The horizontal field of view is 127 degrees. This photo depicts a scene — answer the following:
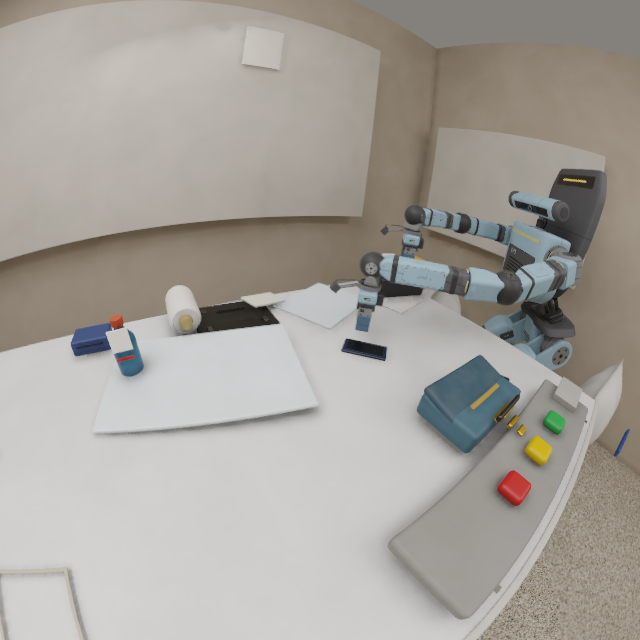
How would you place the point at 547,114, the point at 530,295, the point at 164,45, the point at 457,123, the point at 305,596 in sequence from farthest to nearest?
1. the point at 457,123
2. the point at 547,114
3. the point at 164,45
4. the point at 530,295
5. the point at 305,596

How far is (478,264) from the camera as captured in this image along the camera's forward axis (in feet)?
6.758

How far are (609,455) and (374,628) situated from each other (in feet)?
7.608

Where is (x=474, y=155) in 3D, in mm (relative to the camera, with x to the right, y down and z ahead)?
(1151, -1225, 1689)

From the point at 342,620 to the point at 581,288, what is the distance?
215.6cm

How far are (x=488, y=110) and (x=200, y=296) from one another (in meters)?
2.562

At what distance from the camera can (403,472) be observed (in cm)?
47.5

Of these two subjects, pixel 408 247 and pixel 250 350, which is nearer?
pixel 250 350

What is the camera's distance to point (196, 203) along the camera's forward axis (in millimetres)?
1341

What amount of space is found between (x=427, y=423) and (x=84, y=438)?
2.467 feet

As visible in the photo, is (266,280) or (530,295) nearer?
(530,295)

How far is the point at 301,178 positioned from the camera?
159.7cm

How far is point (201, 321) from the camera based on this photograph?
86.3cm

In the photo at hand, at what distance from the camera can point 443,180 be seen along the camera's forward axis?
198.5 centimetres

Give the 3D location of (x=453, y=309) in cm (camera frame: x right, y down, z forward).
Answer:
(87.6, -6.9, 175.4)

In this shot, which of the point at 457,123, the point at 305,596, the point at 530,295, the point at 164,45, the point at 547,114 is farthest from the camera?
the point at 457,123

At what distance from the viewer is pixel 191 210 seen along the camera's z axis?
134.4cm

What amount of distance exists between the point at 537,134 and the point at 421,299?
5.390 ft

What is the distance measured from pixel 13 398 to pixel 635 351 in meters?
2.929

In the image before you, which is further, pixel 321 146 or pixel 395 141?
pixel 395 141

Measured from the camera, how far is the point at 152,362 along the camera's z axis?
64.9 centimetres

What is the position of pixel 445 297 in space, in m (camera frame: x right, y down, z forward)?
(0.835, -0.150, 1.790)

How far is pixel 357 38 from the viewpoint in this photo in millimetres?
1340
